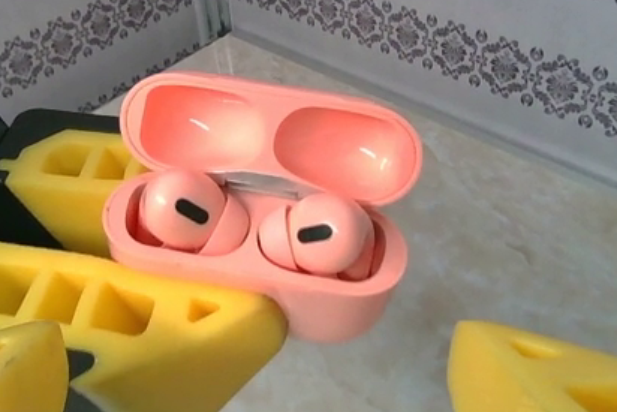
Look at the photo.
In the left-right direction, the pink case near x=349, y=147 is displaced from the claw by 18 mm to the right.
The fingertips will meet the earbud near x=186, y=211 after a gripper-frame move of 13 mm to the left, 11 mm up and 23 mm forward.
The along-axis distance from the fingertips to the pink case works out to 36 mm.
